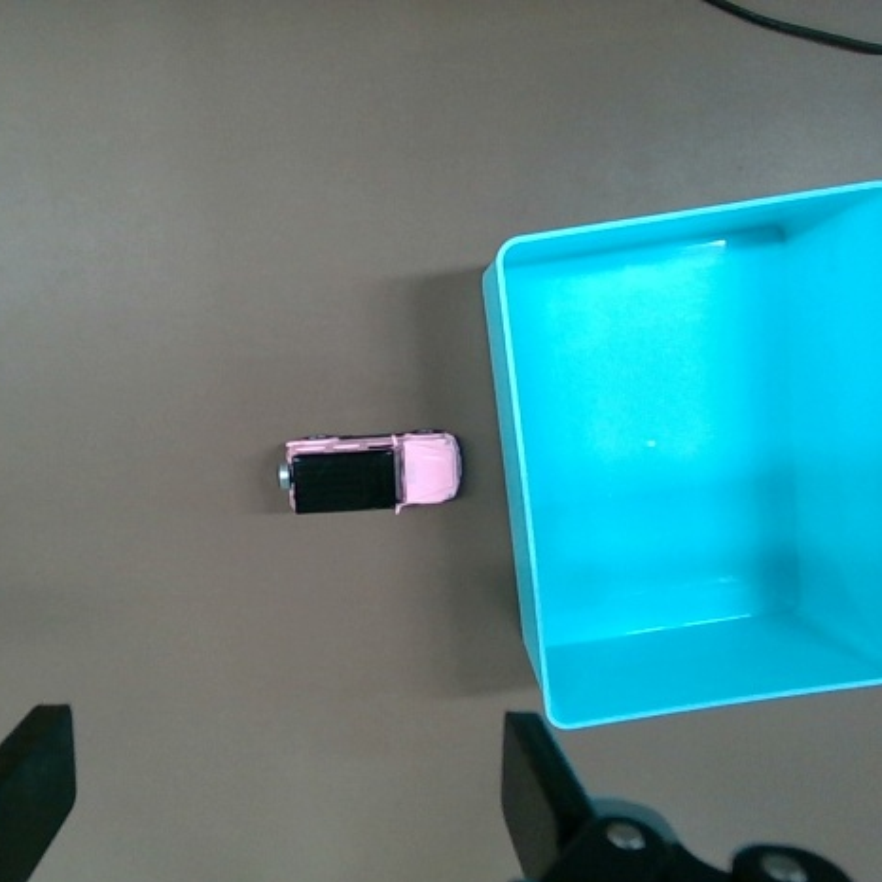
**Tell me which way, left or right, the TCP should go for the jeep at <371, 476>.**
right

**How far away along the pointing direction is the jeep at <371, 476> from the gripper fingertips?**
13.7 inches

